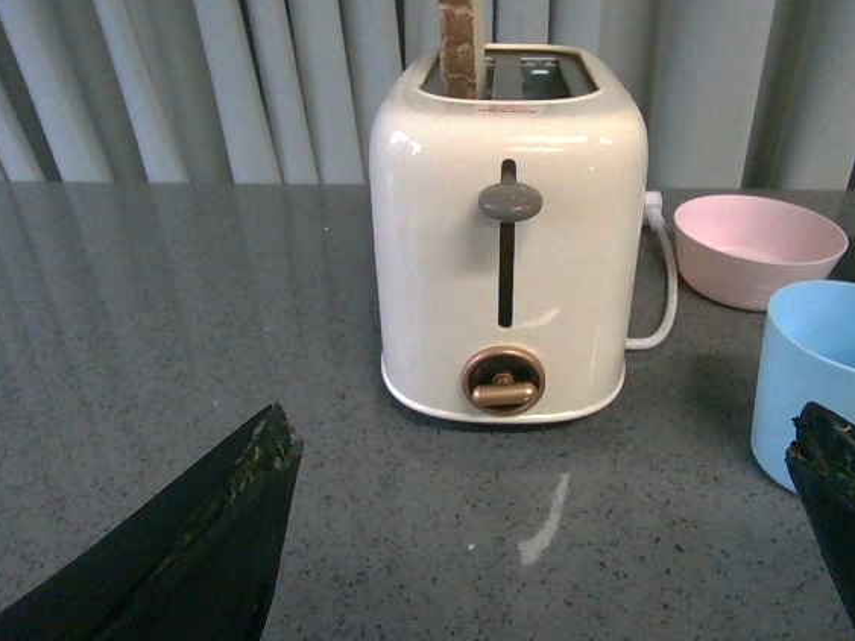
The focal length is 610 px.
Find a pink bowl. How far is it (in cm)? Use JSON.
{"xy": [719, 252], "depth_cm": 40.1}
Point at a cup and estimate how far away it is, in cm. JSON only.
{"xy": [854, 348], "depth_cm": 29.5}
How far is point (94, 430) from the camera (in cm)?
31.9
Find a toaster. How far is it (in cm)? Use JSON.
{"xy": [506, 193], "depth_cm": 23.3}
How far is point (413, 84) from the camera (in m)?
0.30
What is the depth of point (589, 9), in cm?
54.0
